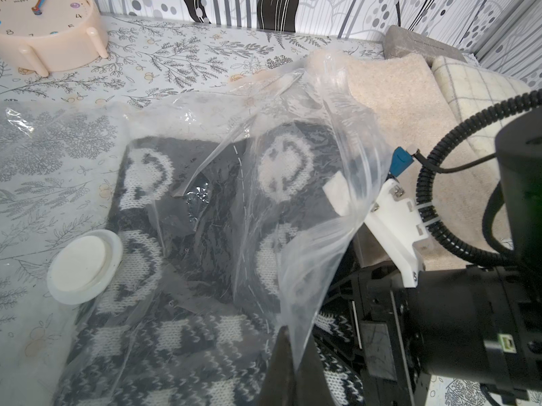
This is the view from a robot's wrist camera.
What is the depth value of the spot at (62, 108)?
Roughly 0.29 meters.
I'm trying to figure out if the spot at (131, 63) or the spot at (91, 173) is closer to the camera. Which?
The nearer one is the spot at (91, 173).
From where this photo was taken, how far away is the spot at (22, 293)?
Looks like 0.21 meters.
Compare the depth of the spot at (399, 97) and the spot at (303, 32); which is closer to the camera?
Going with the spot at (399, 97).
